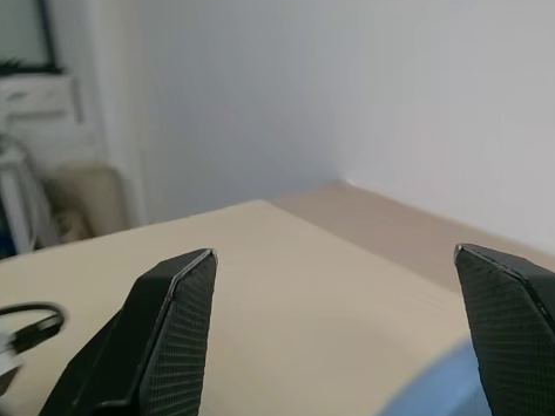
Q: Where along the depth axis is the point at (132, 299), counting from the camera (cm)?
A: 7.1
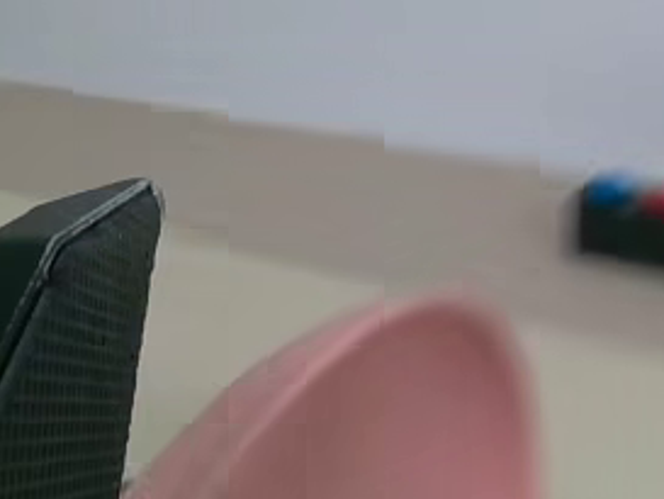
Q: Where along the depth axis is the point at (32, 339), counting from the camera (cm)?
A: 6.9
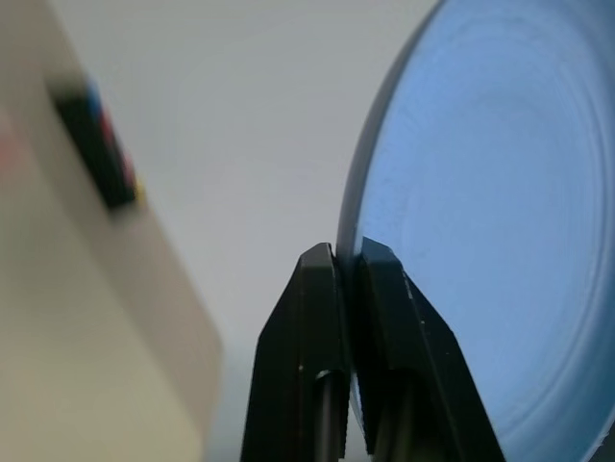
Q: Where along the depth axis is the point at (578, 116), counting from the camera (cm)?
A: 15.8
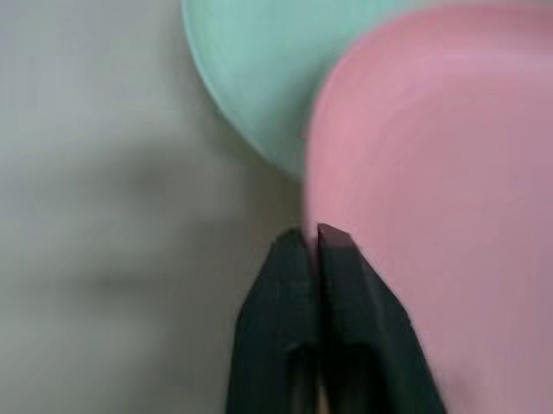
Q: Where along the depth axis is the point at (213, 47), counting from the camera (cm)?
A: 17.6
